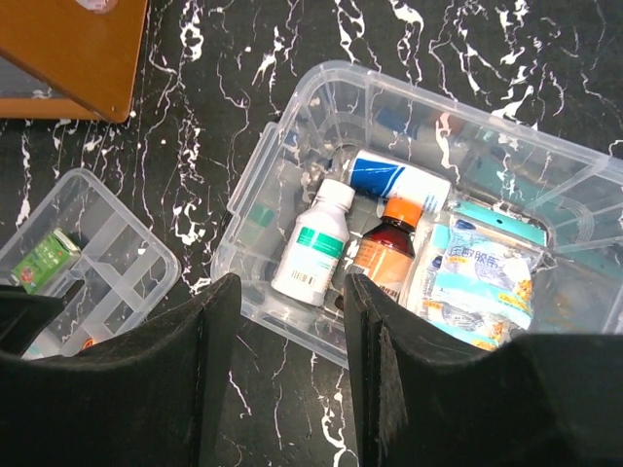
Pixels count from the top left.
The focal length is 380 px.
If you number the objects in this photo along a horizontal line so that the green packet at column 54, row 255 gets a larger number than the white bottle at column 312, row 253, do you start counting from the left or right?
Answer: right
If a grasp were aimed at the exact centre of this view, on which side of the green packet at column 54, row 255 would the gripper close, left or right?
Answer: right
